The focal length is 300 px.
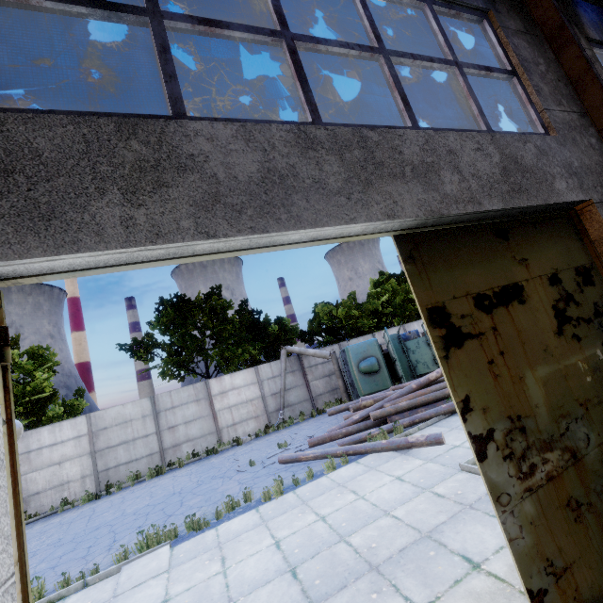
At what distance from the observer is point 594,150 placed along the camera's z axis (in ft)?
13.1

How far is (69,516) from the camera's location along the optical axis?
11914 mm

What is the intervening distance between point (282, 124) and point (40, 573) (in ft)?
38.2

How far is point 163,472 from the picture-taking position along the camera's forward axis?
47.1 ft

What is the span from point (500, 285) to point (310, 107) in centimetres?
243

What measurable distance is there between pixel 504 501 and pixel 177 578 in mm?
6294

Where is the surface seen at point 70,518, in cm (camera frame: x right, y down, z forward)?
(-891, 837, 1162)

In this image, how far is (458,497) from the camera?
18.2 feet

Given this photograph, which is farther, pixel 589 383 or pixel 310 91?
pixel 589 383

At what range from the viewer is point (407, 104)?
3.03 metres

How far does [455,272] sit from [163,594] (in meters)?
7.07

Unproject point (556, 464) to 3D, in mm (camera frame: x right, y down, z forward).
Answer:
(2150, 1379, 2543)

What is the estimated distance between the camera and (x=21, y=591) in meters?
1.38

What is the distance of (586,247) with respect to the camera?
3.66 metres

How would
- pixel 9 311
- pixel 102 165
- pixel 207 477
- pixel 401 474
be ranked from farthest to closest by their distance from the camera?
1. pixel 9 311
2. pixel 207 477
3. pixel 401 474
4. pixel 102 165

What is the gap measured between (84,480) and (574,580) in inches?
722

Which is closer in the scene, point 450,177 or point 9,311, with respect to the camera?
point 450,177

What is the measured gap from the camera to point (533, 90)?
12.8 ft

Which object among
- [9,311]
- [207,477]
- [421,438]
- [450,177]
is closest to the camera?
[450,177]

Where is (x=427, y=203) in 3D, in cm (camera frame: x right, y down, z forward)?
(109, -85, 262)

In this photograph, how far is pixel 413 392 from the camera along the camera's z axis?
12.0m

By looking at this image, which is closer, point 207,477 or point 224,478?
point 224,478

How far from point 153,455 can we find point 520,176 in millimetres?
18231
